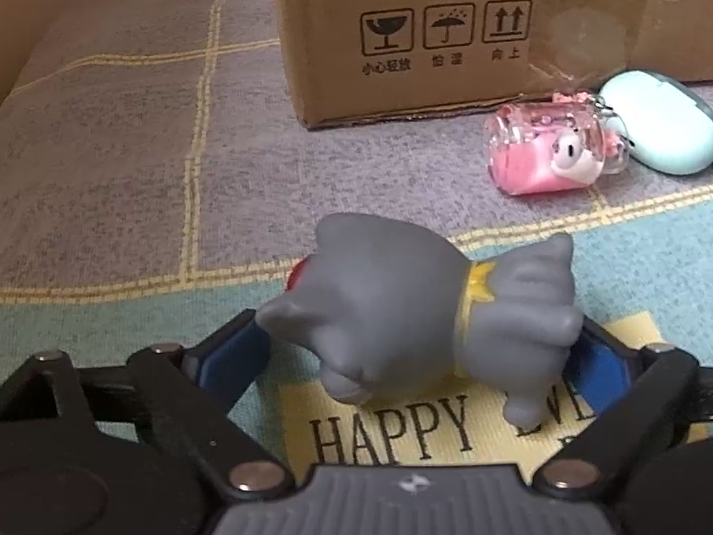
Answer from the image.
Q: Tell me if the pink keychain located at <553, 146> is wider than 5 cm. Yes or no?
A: No
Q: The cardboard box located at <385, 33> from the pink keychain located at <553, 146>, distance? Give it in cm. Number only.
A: 7.5
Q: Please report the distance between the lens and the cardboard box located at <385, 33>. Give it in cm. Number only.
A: 19.4
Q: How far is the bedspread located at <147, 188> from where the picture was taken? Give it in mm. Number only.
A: 197
